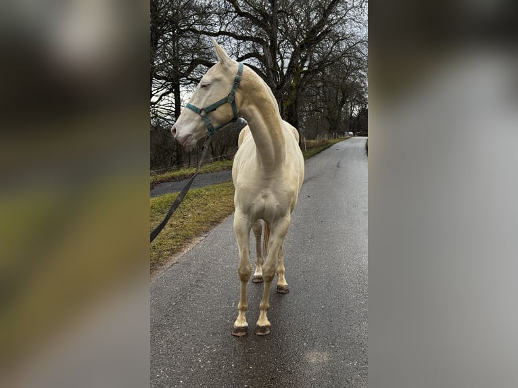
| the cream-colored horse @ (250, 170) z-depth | 3053 millimetres. |
